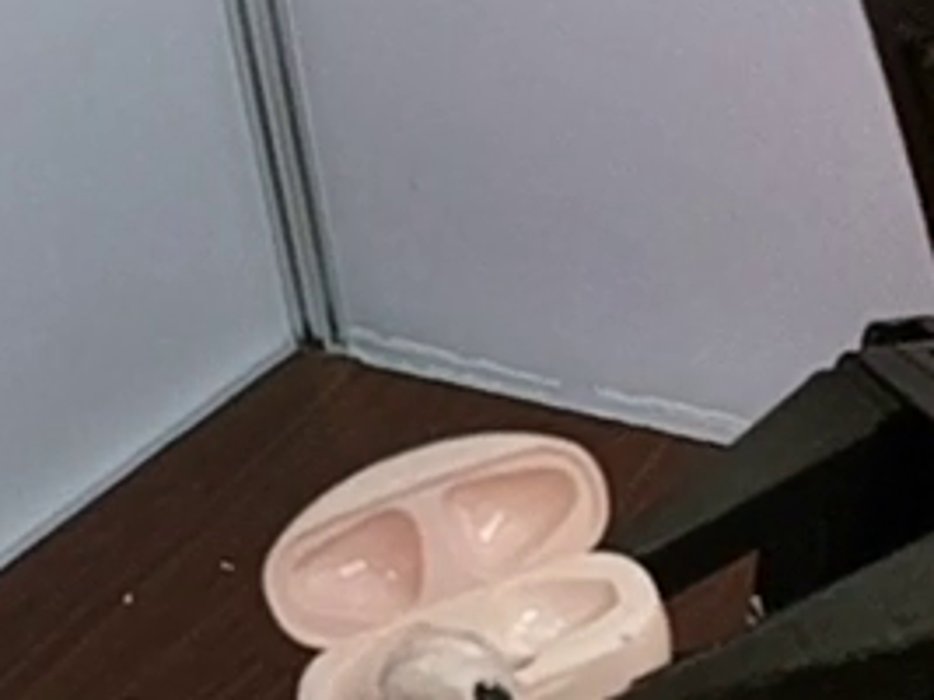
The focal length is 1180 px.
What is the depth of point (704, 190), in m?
0.677
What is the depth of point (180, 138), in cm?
77.5
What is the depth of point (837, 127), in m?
0.605
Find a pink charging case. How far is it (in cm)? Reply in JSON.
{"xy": [463, 537], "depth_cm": 15.9}
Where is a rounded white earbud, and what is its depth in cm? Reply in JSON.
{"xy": [449, 684], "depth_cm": 14.0}
